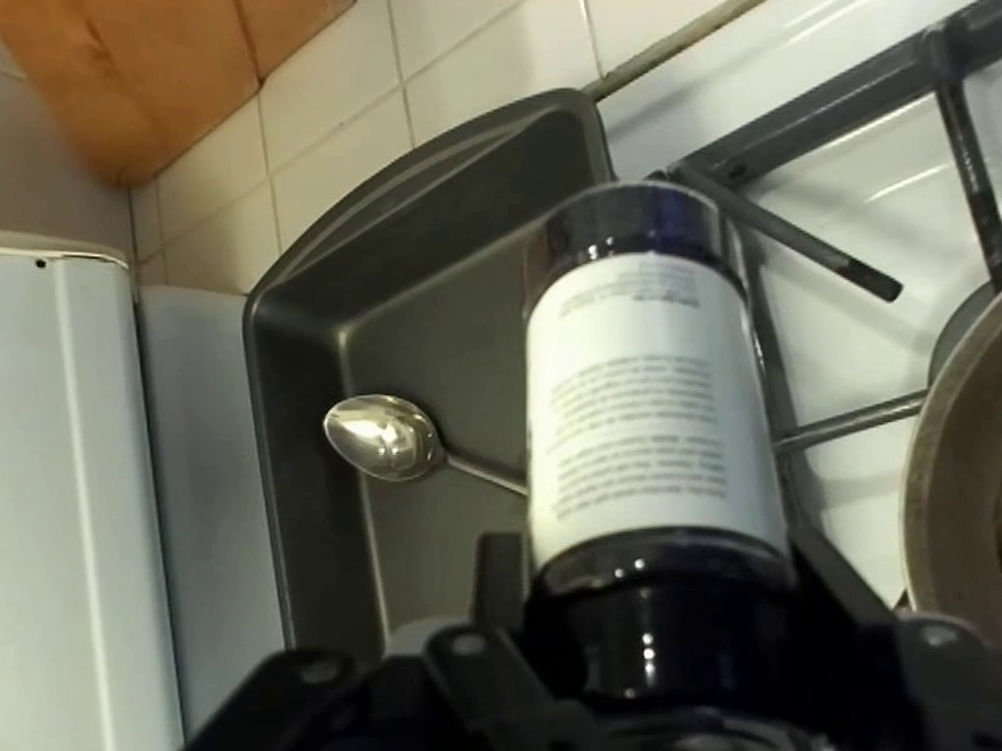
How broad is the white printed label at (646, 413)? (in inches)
About 1.5 in
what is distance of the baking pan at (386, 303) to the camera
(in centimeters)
About 48.5 cm
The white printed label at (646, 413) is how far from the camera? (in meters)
About 0.153 m
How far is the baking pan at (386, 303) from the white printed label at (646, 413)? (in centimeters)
About 34.8 cm
